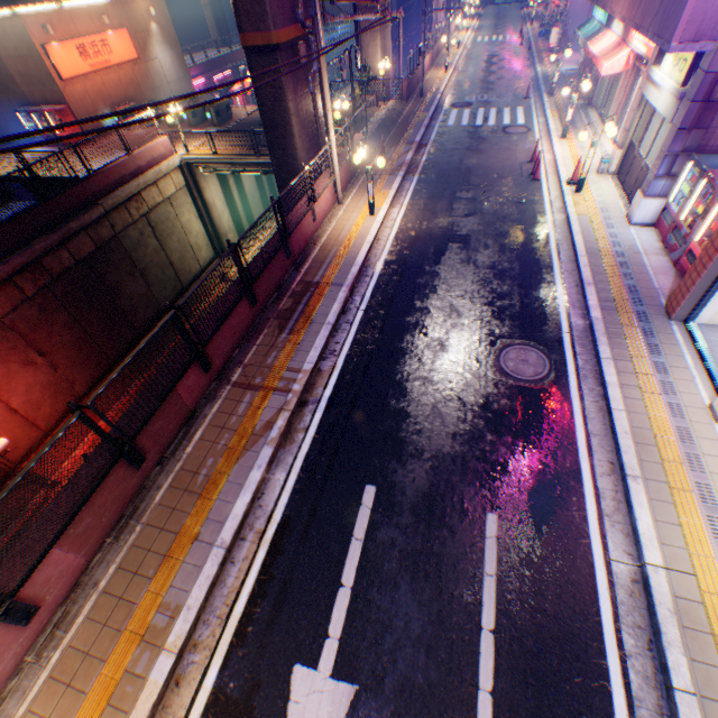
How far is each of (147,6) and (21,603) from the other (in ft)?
119

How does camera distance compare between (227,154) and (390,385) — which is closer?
(390,385)

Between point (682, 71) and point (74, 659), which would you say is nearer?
point (74, 659)

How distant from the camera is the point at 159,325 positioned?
6.34 metres

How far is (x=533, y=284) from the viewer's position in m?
10.1

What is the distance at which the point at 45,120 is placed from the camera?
2192 centimetres

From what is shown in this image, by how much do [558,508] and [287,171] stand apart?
14.8 m

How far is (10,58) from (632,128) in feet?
104

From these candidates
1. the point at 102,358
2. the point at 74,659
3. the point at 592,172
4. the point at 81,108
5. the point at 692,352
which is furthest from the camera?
the point at 81,108

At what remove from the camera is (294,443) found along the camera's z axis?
731 cm

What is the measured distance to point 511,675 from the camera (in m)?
4.70

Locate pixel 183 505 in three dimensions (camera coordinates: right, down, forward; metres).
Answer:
(-3.15, 2.62, 6.43)

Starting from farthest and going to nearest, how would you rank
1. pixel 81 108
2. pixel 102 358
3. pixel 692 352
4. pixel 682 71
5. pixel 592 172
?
pixel 81 108, pixel 102 358, pixel 592 172, pixel 682 71, pixel 692 352

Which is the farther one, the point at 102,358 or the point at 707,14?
the point at 102,358

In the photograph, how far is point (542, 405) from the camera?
7418 mm

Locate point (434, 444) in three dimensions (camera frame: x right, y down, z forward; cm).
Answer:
(148, 168, 704)

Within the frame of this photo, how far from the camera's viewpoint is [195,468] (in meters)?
6.91

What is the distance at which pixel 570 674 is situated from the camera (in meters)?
4.66

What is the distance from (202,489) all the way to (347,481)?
2.66 m

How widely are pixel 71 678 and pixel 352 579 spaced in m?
4.02

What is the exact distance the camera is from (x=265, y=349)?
29.5 feet

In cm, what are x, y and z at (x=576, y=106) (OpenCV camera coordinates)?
(1210, -1410, 2002)

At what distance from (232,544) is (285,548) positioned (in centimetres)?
90
